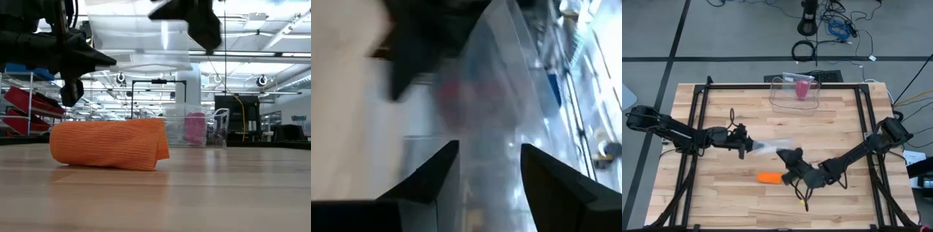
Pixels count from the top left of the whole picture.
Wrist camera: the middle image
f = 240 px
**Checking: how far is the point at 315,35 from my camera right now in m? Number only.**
0.294

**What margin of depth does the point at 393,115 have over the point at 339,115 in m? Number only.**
0.177

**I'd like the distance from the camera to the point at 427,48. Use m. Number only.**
0.193

